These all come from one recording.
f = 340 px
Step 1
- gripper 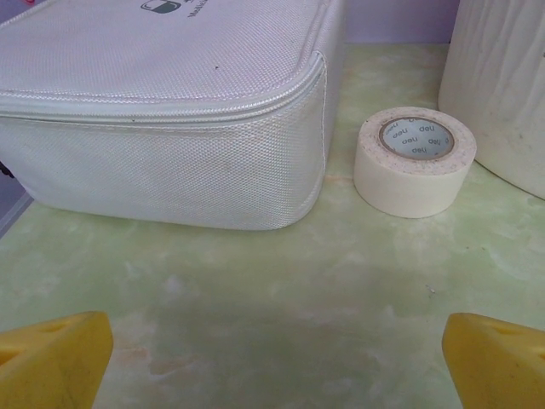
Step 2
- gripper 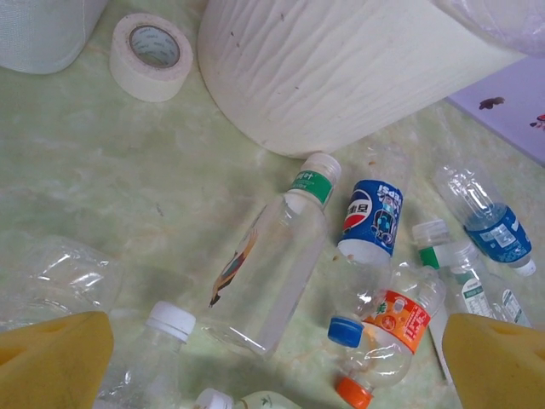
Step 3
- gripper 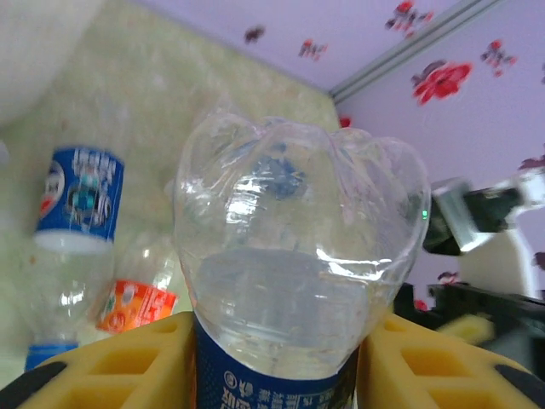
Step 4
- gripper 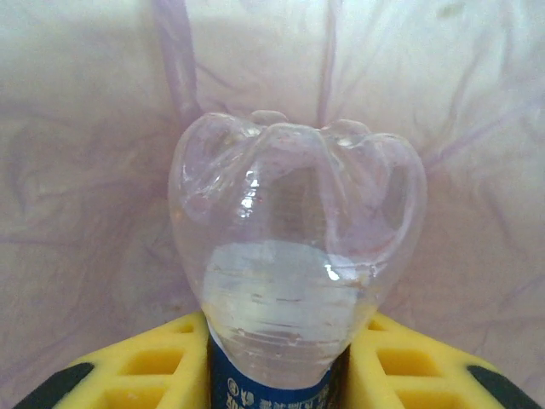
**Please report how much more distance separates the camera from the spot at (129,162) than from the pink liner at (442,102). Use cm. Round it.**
7 centimeters.

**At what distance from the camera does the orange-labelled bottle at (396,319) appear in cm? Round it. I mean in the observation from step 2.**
32 centimeters.

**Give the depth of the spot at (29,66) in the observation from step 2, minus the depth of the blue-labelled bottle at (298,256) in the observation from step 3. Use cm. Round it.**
18 centimeters.

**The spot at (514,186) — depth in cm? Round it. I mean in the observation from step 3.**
18 centimeters.

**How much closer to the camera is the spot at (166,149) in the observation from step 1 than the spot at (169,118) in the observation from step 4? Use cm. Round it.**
3 centimeters.

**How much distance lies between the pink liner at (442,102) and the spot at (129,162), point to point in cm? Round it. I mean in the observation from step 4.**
18 centimeters.

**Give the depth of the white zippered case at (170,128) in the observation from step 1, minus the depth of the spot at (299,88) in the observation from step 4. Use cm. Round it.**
-3 centimeters.

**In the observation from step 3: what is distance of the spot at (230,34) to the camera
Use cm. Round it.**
59 centimeters.

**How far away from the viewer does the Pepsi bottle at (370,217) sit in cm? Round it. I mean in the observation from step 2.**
34 centimeters.

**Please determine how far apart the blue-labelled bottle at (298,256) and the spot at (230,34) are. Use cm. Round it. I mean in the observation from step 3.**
60 centimeters.

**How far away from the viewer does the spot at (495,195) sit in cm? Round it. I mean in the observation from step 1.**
21 centimeters.

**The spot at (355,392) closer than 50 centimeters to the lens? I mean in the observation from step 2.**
Yes.

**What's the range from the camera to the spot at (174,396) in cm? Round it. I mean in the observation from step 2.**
26 centimeters.

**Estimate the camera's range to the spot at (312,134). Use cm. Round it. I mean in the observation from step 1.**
18 centimeters.

